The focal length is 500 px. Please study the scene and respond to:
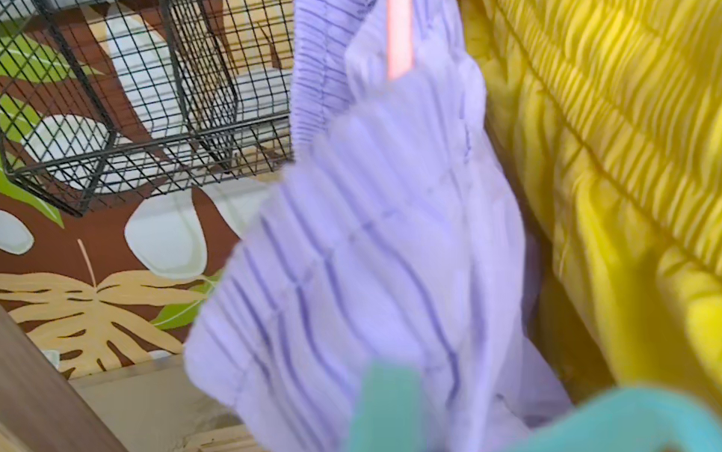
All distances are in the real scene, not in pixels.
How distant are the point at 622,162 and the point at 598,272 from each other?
0.084 ft

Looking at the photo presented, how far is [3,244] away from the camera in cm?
54.2

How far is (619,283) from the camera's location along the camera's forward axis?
117 millimetres

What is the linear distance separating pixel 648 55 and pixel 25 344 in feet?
0.956

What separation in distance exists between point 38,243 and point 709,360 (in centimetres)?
60.7

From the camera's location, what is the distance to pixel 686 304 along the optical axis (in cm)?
9.5

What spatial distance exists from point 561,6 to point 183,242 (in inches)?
19.48

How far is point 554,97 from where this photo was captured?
0.149 meters

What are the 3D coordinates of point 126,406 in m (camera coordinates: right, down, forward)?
(-0.271, 0.200, 0.590)

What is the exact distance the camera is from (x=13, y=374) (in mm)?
248

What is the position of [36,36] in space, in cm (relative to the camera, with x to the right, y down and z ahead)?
(-24.8, -13.3, 42.3)

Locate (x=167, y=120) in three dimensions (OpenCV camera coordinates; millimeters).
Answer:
(-174, -87, 485)

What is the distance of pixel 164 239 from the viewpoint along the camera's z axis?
0.562 m

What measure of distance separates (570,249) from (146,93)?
430mm

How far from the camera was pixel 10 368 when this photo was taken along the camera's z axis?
0.247 meters

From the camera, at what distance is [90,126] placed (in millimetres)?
481

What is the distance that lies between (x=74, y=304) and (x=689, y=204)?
642 mm

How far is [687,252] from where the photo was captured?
9.9 centimetres
